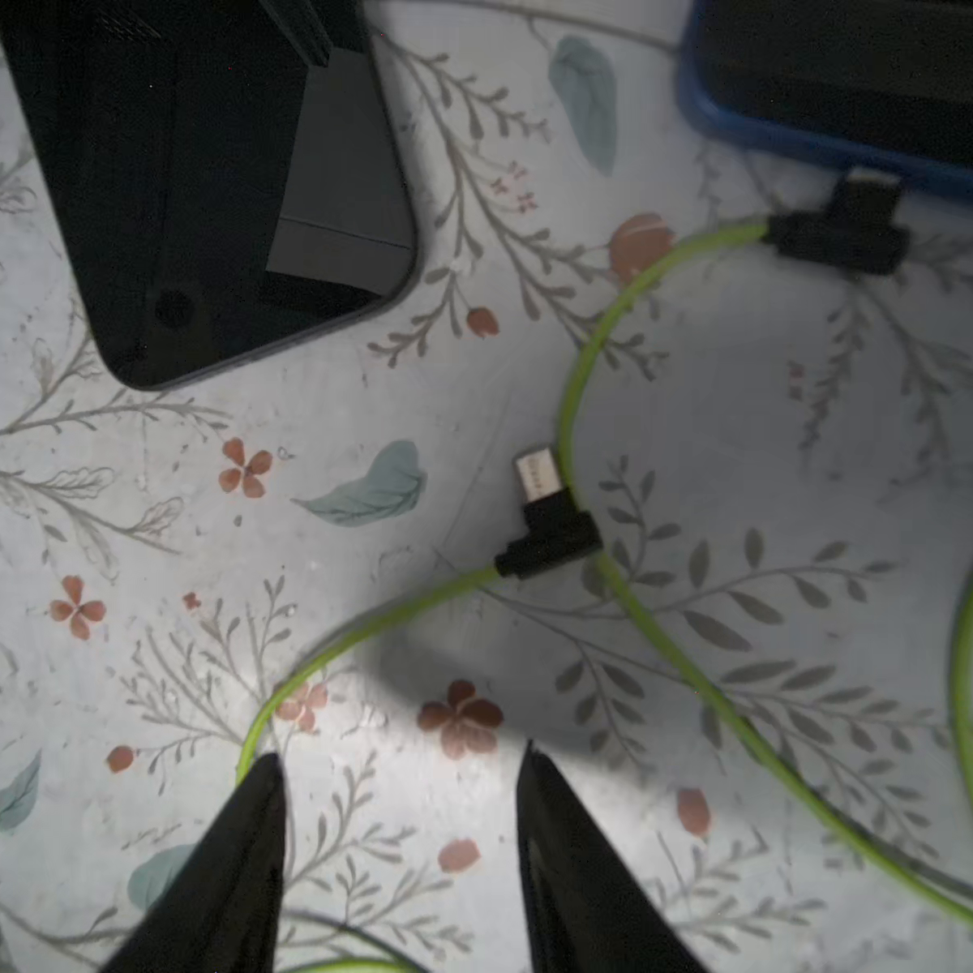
What lateral offset separates the black plug at 846,234 from the gripper's fingertips? No need to be exact. Answer in a sentence.
Centering the tool tip on the black plug at 846,234 calls for a sideways translation of 7 cm to the right.
What distance lies between the black phone at 208,119 and the tips of the gripper? No need to be exact. Answer in a sentence.
The gap between the jaw tips and the black phone at 208,119 is about 12 cm.
How far from the camera would you say the black plug at 846,234 is? No need to be exact. Answer in a sentence.
The z-distance from the camera to the black plug at 846,234 is 9 cm.
